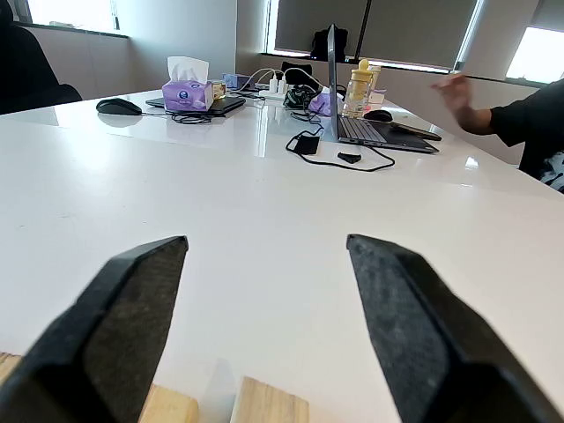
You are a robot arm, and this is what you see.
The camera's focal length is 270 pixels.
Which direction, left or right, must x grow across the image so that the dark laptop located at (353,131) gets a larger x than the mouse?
right

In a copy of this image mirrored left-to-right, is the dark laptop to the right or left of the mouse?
left

